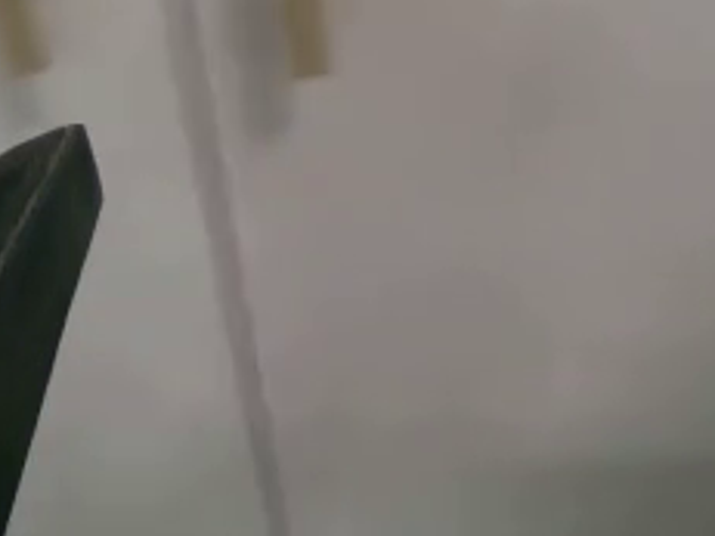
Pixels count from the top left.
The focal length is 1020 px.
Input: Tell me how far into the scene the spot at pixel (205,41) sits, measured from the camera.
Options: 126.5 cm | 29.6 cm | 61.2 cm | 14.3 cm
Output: 29.6 cm
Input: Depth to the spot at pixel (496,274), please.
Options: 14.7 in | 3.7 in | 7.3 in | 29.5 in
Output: 14.7 in
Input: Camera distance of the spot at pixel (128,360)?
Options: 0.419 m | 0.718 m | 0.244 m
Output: 0.419 m
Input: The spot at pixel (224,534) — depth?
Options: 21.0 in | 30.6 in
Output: 21.0 in
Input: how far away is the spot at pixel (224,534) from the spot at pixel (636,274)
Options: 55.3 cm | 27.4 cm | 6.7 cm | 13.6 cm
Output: 27.4 cm
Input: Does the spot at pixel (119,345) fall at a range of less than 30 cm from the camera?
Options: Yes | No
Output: No
